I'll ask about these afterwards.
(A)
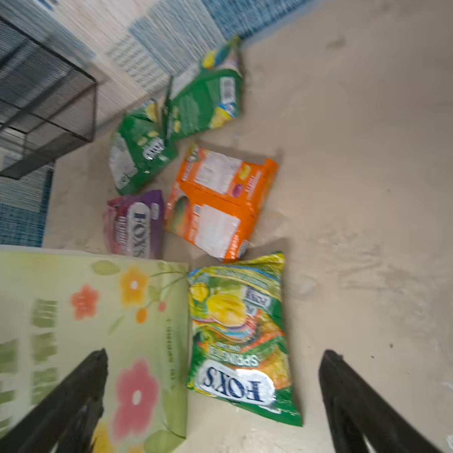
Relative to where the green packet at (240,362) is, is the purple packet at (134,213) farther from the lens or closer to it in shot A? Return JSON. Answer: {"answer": "farther"}
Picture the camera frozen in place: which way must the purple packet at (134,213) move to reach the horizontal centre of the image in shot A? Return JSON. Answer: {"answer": "right"}
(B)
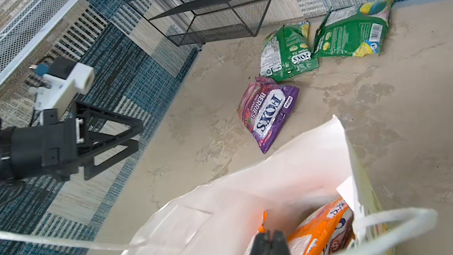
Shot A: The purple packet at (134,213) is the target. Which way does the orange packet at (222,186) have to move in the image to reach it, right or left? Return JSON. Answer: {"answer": "left"}
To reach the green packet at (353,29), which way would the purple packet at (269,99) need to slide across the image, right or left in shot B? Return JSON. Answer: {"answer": "right"}
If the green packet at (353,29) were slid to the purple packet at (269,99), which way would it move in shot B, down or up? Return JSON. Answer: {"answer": "down"}
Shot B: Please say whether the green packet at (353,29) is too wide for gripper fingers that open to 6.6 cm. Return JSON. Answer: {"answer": true}
